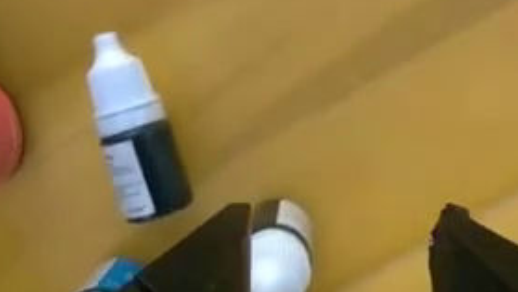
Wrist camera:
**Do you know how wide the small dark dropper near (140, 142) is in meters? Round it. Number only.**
0.02

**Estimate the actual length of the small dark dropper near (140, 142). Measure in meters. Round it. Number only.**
0.05

